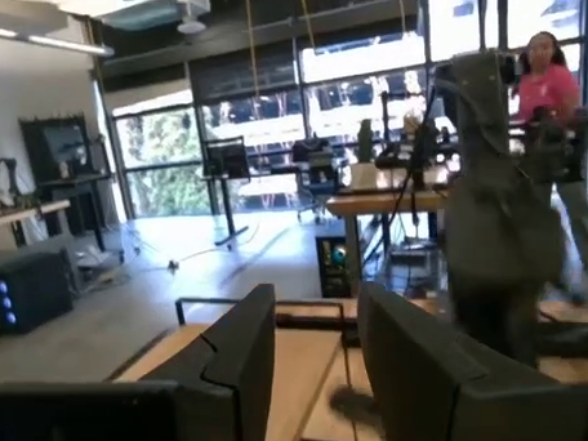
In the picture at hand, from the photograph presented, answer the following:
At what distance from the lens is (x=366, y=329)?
3.75 inches

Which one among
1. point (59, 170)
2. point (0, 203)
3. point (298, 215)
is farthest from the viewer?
point (298, 215)

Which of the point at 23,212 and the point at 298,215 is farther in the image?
the point at 298,215

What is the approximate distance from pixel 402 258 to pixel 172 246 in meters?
2.471

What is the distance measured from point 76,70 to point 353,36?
10.183ft

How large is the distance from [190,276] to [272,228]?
1325mm

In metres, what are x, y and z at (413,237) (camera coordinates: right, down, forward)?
(0.925, 0.138, 3.294)

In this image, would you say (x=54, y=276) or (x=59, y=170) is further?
(x=59, y=170)

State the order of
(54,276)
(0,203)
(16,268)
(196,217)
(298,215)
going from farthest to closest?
(196,217) → (298,215) → (0,203) → (54,276) → (16,268)

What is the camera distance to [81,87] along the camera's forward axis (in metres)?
4.686

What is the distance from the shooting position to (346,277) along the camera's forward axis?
2.604 m

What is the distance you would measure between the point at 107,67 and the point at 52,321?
10.870 feet

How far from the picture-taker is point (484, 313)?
0.937 feet

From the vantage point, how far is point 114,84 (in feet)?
16.552

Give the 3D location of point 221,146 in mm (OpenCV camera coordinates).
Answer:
(-761, -768, 4329)

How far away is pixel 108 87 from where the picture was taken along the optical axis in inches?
199.70

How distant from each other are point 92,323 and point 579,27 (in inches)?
197.14

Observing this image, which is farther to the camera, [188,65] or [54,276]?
[188,65]

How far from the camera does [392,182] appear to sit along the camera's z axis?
218.1cm

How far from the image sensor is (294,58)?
446.7 cm

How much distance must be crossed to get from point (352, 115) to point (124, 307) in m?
2.932

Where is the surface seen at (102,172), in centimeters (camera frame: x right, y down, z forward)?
(-198.5, -49.9, 424.0)

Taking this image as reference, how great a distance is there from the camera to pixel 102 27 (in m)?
4.944
